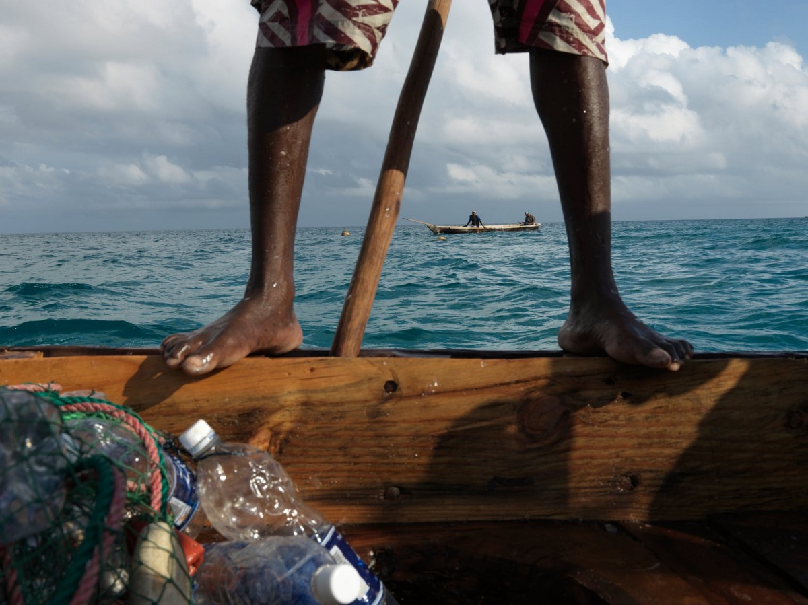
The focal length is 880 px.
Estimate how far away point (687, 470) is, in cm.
161.0
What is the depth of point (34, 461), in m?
1.079
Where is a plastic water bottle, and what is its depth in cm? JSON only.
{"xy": [137, 463], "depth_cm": 123.8}
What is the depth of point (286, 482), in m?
1.602
